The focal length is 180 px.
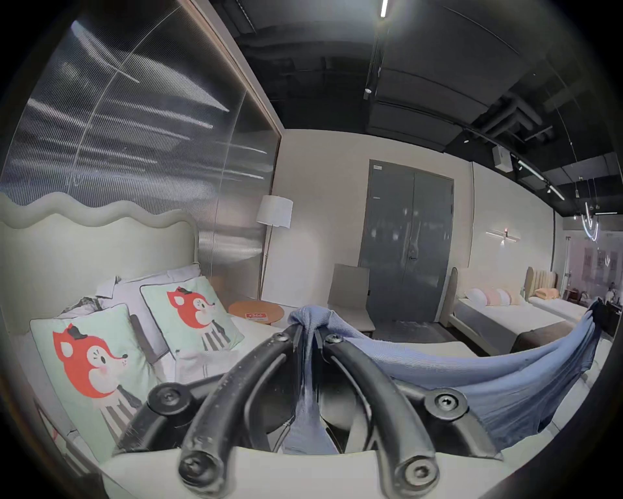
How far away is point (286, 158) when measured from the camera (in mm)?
2543

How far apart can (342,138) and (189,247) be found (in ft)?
8.151

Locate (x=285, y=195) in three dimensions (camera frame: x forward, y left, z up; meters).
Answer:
(2.563, 0.377, 0.769)

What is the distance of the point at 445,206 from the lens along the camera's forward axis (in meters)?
2.282

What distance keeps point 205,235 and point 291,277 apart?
149.4cm

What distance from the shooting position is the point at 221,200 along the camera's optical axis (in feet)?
4.809

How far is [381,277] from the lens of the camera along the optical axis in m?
2.472

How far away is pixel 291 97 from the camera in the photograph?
97.62 inches

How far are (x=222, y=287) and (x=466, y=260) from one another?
3.394 m

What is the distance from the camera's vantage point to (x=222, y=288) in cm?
162.2

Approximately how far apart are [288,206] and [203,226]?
0.888 m

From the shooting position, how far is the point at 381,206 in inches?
95.17

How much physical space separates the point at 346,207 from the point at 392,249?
0.867m

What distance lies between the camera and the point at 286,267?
102.29 inches

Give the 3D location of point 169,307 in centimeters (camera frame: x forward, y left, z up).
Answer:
(56.1, 55.9, -22.7)

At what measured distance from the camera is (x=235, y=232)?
1799mm

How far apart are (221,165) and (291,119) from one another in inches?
73.18

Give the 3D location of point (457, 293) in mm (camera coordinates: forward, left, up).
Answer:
(2101, -2128, -642)
